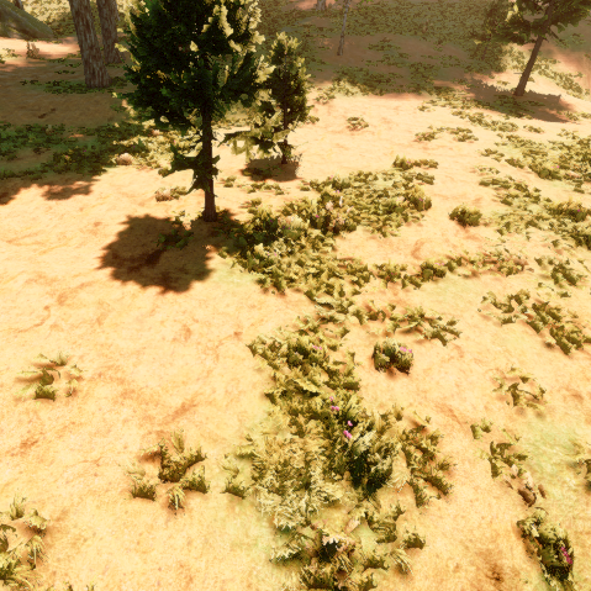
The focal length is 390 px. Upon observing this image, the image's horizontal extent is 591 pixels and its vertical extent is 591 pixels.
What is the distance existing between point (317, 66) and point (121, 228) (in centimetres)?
1629

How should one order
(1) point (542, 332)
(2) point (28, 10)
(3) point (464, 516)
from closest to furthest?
(3) point (464, 516), (1) point (542, 332), (2) point (28, 10)

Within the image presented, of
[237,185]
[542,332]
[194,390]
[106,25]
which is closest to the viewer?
[194,390]

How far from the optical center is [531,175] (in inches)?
455

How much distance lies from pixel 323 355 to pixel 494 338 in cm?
293

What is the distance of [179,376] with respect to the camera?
5.48 meters

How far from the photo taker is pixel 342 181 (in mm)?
10560

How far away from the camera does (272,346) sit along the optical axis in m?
6.09

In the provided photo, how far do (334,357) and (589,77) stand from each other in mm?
28082

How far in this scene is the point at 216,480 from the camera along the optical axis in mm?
4499

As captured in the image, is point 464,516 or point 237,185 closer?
point 464,516

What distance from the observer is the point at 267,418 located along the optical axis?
17.0 feet

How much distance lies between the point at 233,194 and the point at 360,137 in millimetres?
6733

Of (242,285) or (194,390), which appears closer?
(194,390)

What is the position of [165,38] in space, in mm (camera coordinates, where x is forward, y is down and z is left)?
(5807, -4114, 2077)

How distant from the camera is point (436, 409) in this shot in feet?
18.5

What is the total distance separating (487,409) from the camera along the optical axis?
5.77 metres

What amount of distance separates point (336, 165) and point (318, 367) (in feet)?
27.2

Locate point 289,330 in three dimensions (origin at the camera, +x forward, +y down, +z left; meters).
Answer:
(6.46, 0.53, 0.12)

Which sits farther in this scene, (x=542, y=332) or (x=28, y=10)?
(x=28, y=10)

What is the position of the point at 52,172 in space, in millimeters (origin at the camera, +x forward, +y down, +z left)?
(10766, -3621, 7127)

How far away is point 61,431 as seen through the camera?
4523 mm

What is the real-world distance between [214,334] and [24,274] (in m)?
3.56
